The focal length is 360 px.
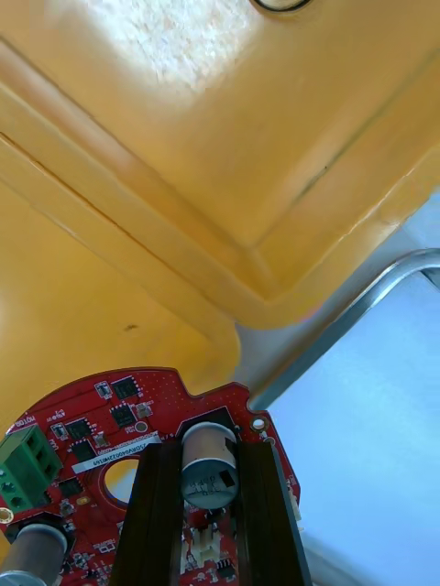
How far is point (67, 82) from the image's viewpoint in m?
0.181

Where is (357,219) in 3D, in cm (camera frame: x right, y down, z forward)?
(6.2, -2.7, 15.1)

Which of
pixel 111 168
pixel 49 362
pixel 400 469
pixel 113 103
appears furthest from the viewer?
pixel 400 469

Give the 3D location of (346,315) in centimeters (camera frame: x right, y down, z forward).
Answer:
(8.1, 1.9, 21.7)

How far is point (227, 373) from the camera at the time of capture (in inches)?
6.79

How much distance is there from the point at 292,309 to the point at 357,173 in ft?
0.262

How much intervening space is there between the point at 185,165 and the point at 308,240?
0.080 metres

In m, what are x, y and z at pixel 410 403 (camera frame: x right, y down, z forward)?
(0.147, 0.088, 0.264)

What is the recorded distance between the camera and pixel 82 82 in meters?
0.182

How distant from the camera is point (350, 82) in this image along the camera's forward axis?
0.190 m

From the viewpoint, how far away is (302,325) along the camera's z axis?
23.8 centimetres

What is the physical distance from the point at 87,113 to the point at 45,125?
6.6 cm

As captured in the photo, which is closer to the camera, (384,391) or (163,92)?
(163,92)

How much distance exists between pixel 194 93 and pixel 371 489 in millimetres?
321

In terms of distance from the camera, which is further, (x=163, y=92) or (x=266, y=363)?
(x=266, y=363)

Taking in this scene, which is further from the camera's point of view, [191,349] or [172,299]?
[191,349]

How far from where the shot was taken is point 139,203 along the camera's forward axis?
0.142 metres

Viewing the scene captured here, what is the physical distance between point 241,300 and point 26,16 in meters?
0.171

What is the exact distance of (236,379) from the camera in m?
0.250

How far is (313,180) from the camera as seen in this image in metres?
0.206

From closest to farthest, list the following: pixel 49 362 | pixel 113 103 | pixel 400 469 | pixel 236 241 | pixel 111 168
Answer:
pixel 111 168
pixel 113 103
pixel 236 241
pixel 49 362
pixel 400 469

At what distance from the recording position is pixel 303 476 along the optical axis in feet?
0.927

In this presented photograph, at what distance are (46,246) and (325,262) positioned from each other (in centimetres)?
15.6
